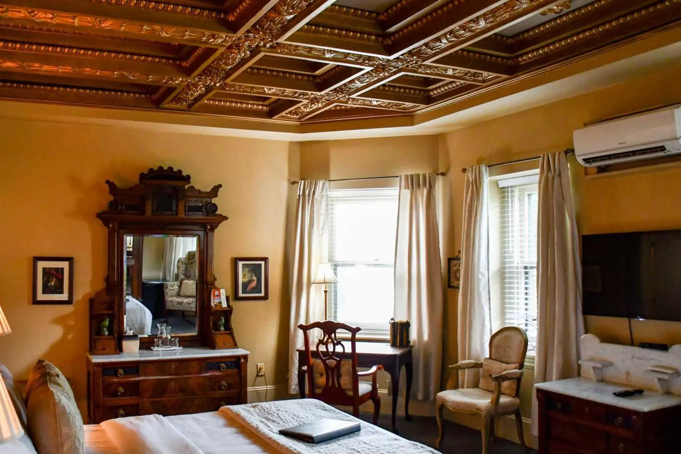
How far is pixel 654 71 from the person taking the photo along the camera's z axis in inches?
168

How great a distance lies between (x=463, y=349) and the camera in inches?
220

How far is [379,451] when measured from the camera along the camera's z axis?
3002 millimetres

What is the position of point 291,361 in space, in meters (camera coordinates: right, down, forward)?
(-0.49, 1.33, 6.18)

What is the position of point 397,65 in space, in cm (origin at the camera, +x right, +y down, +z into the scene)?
(40, -114, 451)

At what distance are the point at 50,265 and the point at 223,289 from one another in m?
1.54

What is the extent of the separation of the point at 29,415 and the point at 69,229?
3330 millimetres

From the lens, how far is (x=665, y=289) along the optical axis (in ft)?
13.2

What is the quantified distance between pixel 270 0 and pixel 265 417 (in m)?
2.31

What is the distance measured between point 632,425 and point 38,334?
15.2 feet

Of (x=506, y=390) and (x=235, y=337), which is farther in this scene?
(x=235, y=337)

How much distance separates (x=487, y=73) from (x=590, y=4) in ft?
2.99

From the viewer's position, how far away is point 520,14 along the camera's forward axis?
11.8 feet

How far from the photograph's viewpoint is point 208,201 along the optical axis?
5.98 m

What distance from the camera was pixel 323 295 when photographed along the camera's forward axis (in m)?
6.37

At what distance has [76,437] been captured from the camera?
8.13 ft

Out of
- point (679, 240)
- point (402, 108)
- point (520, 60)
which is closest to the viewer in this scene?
point (679, 240)

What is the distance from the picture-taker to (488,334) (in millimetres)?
5496

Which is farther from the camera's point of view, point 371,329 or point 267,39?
point 371,329

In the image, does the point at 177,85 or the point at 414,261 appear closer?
the point at 177,85

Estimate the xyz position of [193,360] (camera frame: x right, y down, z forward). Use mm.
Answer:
(-1269, 1155, 5374)

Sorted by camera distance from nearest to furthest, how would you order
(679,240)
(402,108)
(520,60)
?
1. (679,240)
2. (520,60)
3. (402,108)

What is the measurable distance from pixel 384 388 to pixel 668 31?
3.98m
